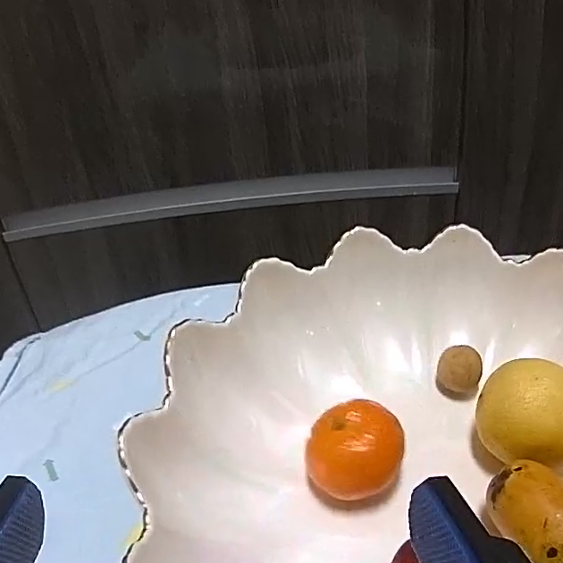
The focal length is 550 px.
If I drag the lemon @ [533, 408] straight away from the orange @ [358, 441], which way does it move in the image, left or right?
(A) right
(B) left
(A)

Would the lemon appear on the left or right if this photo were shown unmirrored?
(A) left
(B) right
(B)

